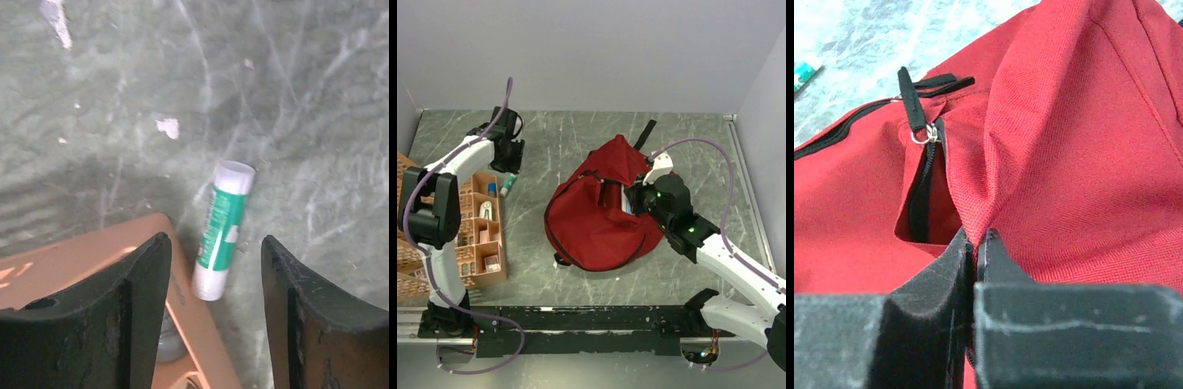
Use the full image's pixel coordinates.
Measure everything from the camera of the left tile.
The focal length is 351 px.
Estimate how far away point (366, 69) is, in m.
0.17
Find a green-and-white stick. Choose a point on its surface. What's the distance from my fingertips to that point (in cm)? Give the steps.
Where the fingertips would meet: pixel (215, 237), depth ≈ 14.9 cm
Green-and-white stick: pixel (221, 228), depth ≈ 18.7 cm
Ahead = object depth - fingertip depth = 18.7 - 14.9 = 3.8 cm
Right of the fingertips ≈ 0.2 cm
Down from the fingertips ≈ -0.1 cm
Total distance = sqrt(ahead^2 + right^2 + down^2) = sqrt(3.8^2 + 0.2^2 + (-0.1)^2) = 3.8 cm
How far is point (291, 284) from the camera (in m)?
0.09
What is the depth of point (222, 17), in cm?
16.8
